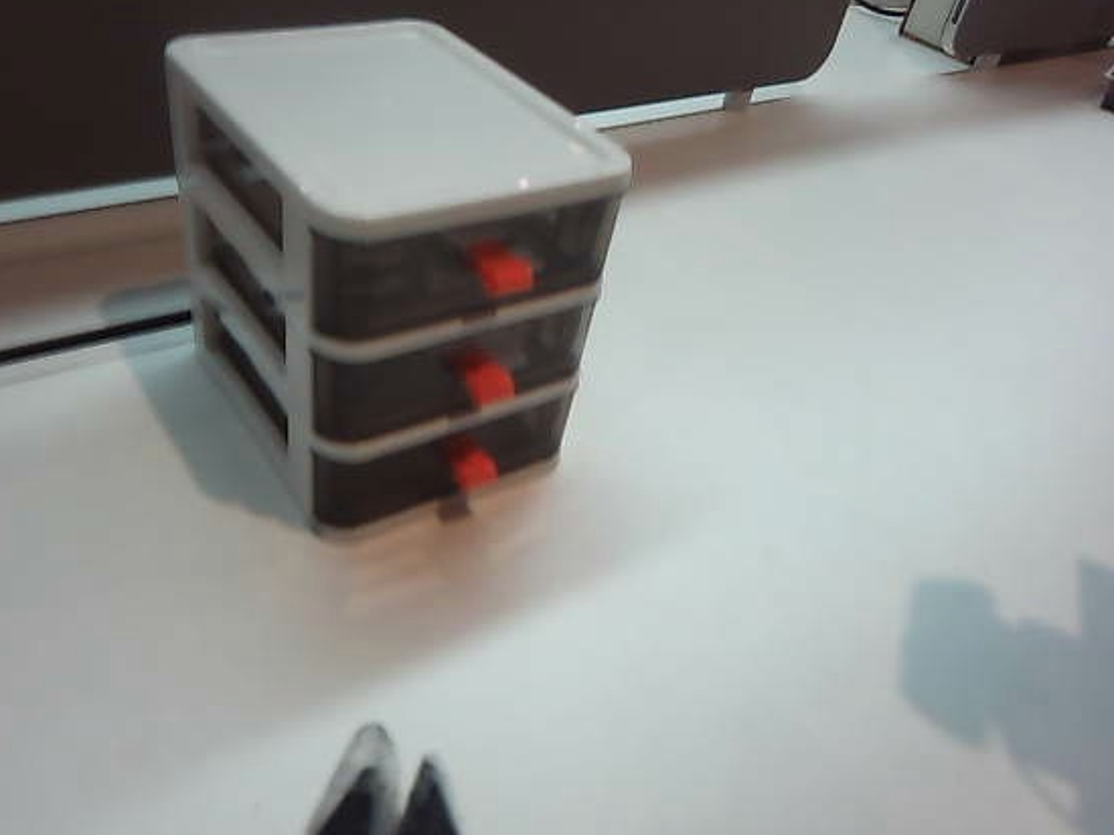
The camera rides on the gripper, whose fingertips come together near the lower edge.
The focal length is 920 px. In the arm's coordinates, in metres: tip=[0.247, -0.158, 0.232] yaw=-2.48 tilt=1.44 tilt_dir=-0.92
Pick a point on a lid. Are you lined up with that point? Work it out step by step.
Lid: at (400, 134)
Going straight down, the gripper lands: below the picture
Error right in the picture ≈ -0.023 m
Error up in the picture ≈ 0.288 m
Picture right, in the arm's axes = (cos(yaw), sin(yaw)) = (cos(-2.48), sin(-2.48)) = (-0.789, -0.614)
Picture up, in the arm's axes = (-sin(yaw), cos(yaw)) = (0.614, -0.789)
Move = error right × picture right + error up × picture up = -0.023 × (-0.789, -0.614) + 0.288 × (0.614, -0.789) = (0.195, -0.213) m
Target = tip + move = (0.247, -0.158) + (0.195, -0.213) = (0.442, -0.371) m
Length of the move = √(0.195² + (-0.213)²) = 0.289 m
Lined up (within 0.02 m)? 0.289 ≥ 0.02, so no
